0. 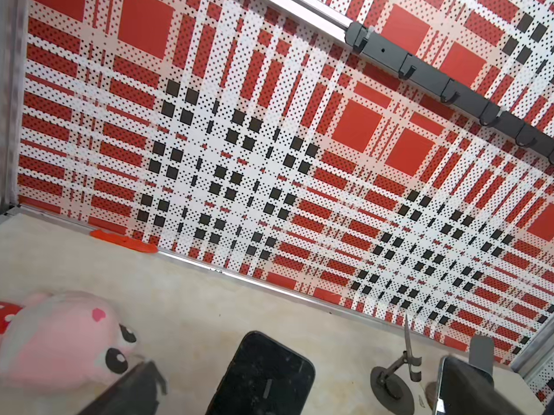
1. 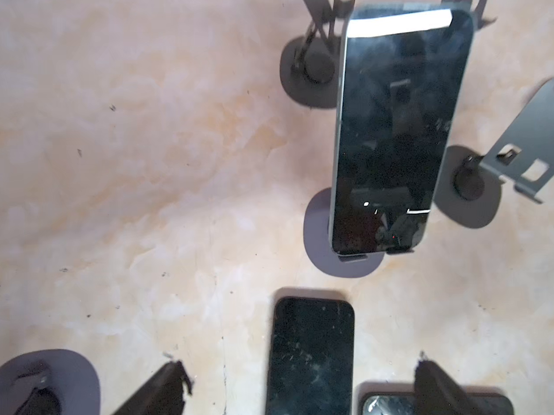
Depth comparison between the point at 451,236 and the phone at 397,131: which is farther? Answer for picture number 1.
point at 451,236
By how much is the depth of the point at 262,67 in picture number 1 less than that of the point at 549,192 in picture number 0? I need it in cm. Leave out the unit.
25.1
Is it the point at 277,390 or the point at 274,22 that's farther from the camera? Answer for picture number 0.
point at 274,22
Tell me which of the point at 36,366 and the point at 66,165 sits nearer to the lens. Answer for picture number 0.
point at 36,366
